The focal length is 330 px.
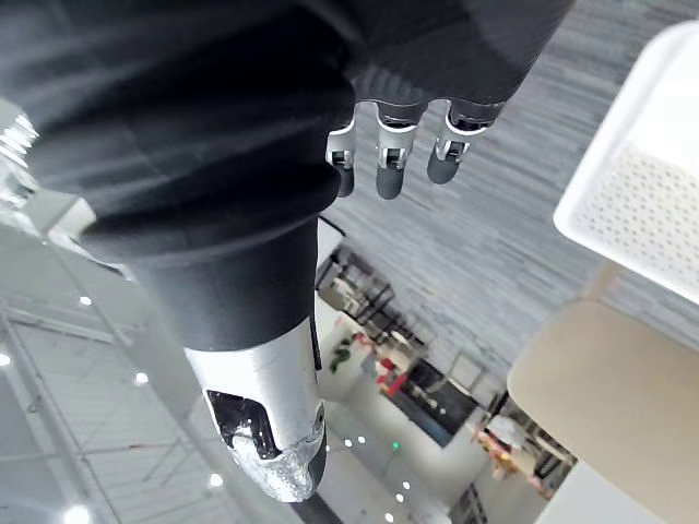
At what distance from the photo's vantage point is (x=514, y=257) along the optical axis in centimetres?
151.3

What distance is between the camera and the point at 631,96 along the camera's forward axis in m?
0.32

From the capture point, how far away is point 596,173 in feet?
1.15

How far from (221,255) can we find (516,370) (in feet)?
1.65

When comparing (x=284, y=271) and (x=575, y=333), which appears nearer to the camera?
(x=284, y=271)

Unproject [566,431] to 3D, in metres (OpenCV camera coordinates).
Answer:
(0.308, 0.213, 0.450)

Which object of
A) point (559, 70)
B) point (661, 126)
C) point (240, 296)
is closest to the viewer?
point (240, 296)

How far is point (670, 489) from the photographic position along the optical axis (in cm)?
39.4

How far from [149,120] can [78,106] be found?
1.0 centimetres

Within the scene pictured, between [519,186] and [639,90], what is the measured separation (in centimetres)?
91.6

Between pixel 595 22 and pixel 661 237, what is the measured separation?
22.91 inches

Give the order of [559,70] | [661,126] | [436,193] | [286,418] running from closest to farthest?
[286,418] → [661,126] → [559,70] → [436,193]

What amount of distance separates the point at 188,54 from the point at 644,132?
45.8 cm

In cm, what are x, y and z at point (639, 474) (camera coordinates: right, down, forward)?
(38.0, 25.2, 41.1)

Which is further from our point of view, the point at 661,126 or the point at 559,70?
the point at 559,70

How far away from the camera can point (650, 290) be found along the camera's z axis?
113.6cm

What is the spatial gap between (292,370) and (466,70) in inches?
3.28

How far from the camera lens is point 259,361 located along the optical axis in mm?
83

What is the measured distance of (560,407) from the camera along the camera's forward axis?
0.45m

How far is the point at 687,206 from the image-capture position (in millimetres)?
321

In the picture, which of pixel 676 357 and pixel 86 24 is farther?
pixel 676 357

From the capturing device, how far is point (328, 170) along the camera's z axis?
2.58 inches

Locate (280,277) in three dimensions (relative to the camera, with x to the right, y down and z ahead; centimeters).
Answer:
(-1.3, 0.0, 7.0)
